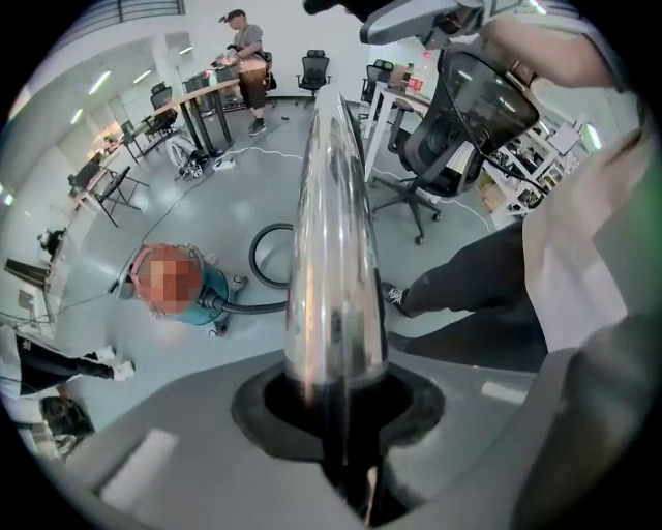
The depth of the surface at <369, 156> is 104.2 centimeters.
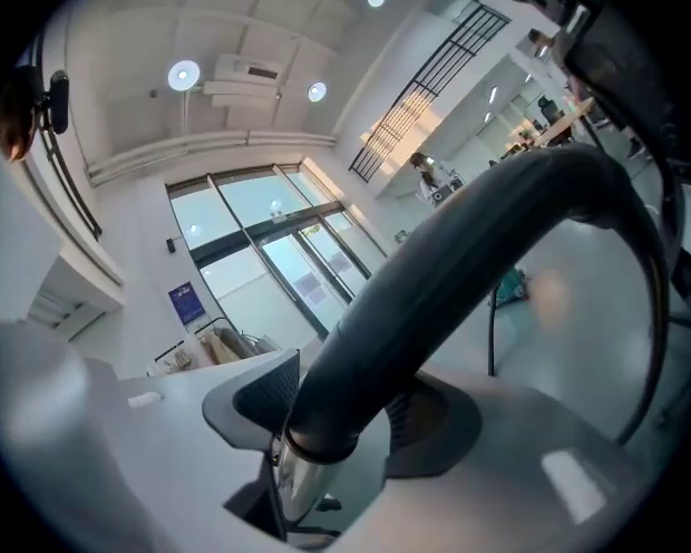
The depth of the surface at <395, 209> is 503.7 centimeters.
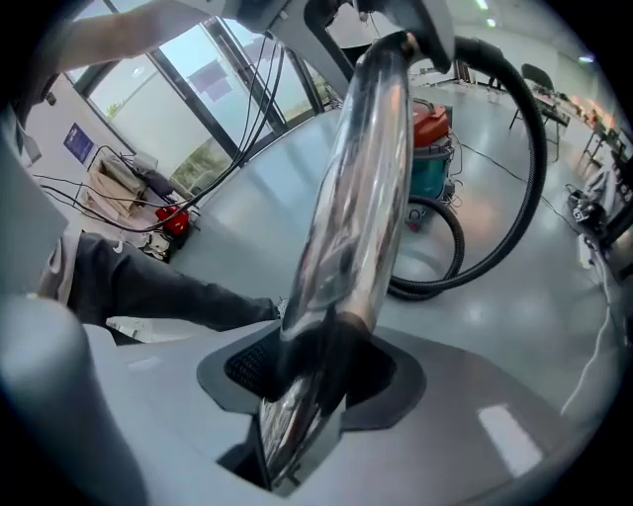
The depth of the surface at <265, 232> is 97.5 centimeters.
